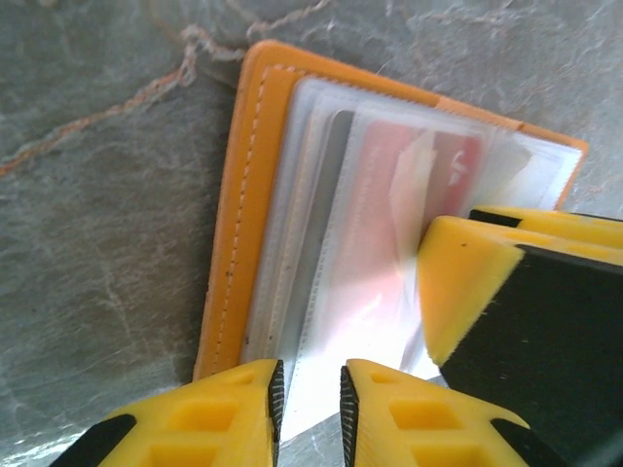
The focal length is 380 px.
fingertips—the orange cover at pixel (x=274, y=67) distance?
About 2.8 inches
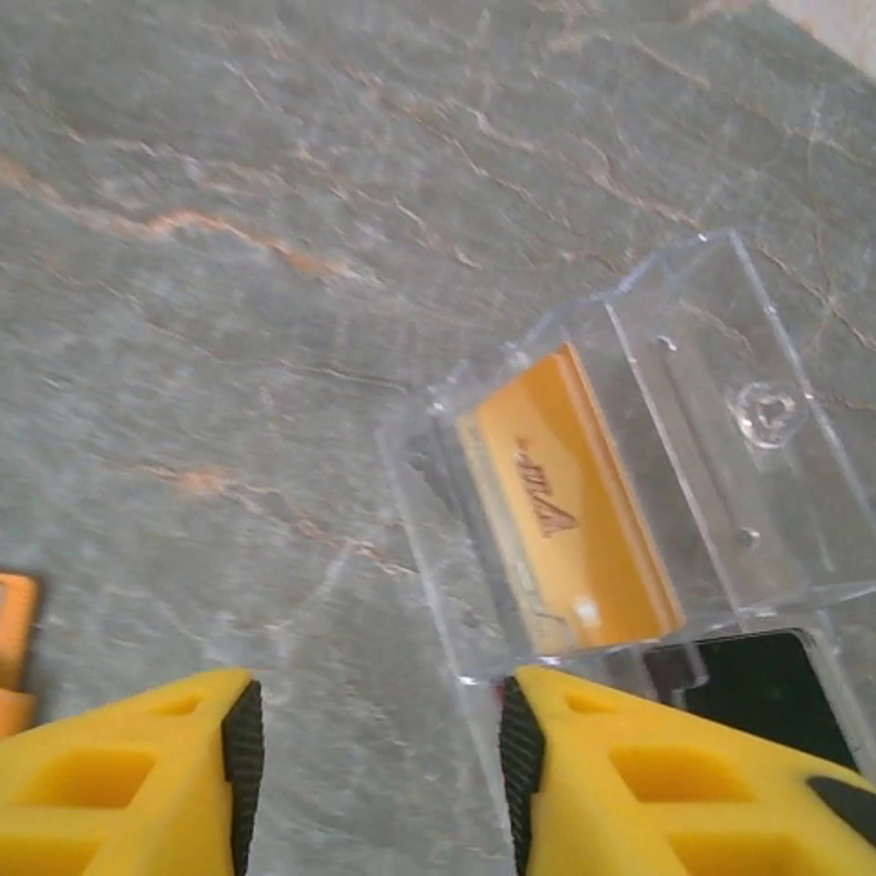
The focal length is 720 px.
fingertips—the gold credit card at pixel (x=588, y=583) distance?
About 4.8 inches
